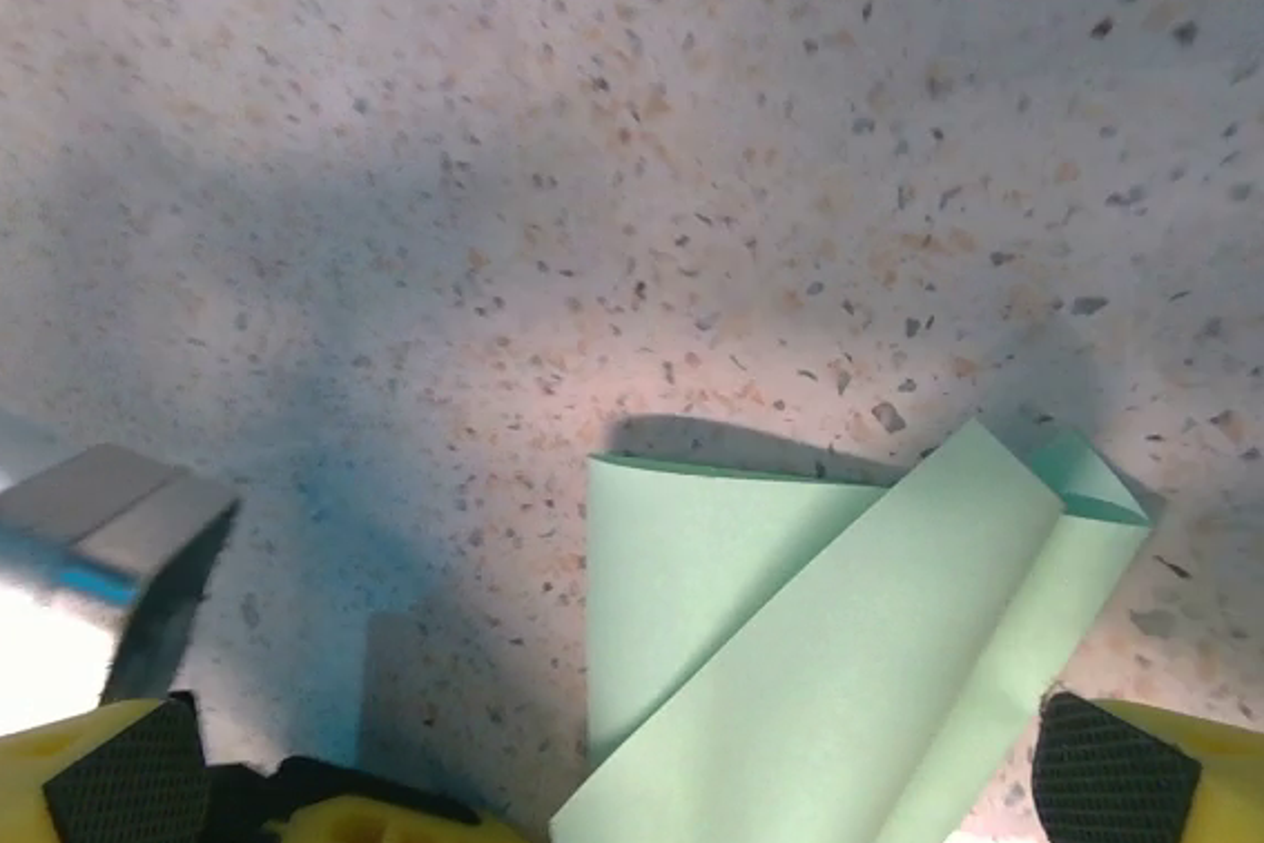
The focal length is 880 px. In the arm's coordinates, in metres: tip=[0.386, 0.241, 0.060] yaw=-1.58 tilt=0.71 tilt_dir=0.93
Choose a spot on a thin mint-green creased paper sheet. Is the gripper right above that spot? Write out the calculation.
Thin mint-green creased paper sheet: pixel (823, 659)
Where the gripper would land: (764, 653)
Gap right in the picture ≈ 0.009 m
Gap up in the picture ≈ 0.001 m
Picture right, in the arm's axes = (cos(yaw), sin(yaw)) = (cos(-1.58), sin(-1.58)) = (-0.009, -1.000)
Picture up, in the arm's axes = (-sin(yaw), cos(yaw)) = (1.000, -0.009)
Move = gap right × picture right + gap up × picture up = 0.009 × (-0.009, -1.000) + 0.001 × (1.000, -0.009) = (0.001, -0.009) m
Target = tip + move = (0.386, 0.241) + (0.001, -0.009) = (0.387, 0.232) m
Length of the move = √(0.001² + (-0.009)²) = 0.009 m
Lined up (within 0.02 m)? 0.009 < 0.02, so yes
